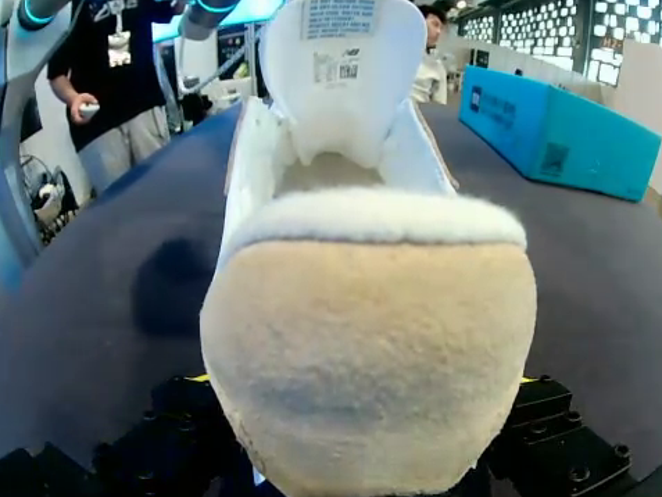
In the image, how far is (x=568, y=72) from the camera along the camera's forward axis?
3.663 meters

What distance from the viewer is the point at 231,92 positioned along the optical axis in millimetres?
3958

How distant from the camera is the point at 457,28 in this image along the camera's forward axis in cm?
501.7

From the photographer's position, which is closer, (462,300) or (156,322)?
(462,300)

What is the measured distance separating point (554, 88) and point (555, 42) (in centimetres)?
693.1

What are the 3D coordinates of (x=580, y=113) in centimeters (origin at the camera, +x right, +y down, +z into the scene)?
(32.7, -18.9, 25.2)

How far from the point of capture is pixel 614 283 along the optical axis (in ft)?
0.551

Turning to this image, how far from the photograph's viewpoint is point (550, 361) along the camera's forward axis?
128 millimetres

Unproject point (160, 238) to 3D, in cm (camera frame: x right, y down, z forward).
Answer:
(-16.4, -1.1, 24.6)

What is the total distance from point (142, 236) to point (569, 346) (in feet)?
1.211

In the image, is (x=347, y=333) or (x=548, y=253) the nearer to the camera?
(x=347, y=333)

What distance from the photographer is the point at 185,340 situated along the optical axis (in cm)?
15.7

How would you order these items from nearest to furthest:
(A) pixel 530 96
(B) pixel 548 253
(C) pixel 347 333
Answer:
1. (C) pixel 347 333
2. (B) pixel 548 253
3. (A) pixel 530 96

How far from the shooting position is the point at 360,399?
46 millimetres

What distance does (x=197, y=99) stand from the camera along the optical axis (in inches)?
121.98

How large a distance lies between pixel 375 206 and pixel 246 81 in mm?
4754

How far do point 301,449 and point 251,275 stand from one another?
36 millimetres

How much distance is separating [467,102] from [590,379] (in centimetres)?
61.2

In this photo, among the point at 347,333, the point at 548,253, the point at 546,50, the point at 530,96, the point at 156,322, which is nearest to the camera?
the point at 347,333

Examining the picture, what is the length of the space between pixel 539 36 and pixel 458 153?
7.015 metres

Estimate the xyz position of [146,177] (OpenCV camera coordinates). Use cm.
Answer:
(-29.1, -11.2, 38.2)

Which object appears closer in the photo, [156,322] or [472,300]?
[472,300]

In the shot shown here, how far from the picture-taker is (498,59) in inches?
176.75
